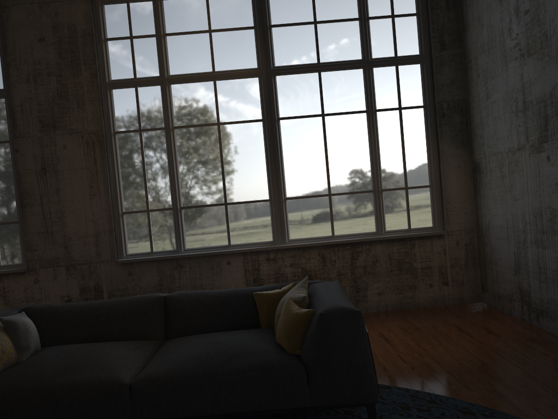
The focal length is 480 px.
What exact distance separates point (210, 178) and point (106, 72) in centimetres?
187

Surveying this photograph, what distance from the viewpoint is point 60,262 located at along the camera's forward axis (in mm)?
6184

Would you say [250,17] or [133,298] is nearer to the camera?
[133,298]

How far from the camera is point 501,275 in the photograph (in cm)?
570

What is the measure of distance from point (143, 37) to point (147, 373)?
15.5 ft

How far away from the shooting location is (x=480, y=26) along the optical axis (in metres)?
5.66

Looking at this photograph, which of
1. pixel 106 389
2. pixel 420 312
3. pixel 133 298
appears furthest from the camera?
pixel 420 312

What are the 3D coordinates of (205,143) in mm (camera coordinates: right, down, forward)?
(-954, -1057, 6242)

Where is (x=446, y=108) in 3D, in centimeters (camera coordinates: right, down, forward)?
(215, -150, 622)

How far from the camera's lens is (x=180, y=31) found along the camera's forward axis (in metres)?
6.19

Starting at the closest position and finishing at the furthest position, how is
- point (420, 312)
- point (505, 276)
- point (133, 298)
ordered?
point (133, 298) < point (505, 276) < point (420, 312)

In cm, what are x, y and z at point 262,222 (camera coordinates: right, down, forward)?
(-21, -4, 629)

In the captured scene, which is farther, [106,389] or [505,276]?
[505,276]

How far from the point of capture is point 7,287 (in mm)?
6178

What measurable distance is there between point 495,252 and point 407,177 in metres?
1.41

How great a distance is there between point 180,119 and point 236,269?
207cm

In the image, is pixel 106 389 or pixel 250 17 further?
pixel 250 17

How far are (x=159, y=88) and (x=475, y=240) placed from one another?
4.53 m

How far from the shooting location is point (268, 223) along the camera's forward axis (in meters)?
6.30

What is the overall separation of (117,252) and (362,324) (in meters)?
4.27

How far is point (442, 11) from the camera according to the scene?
618cm

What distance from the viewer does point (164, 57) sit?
20.3 ft

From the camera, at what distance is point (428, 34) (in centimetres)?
626
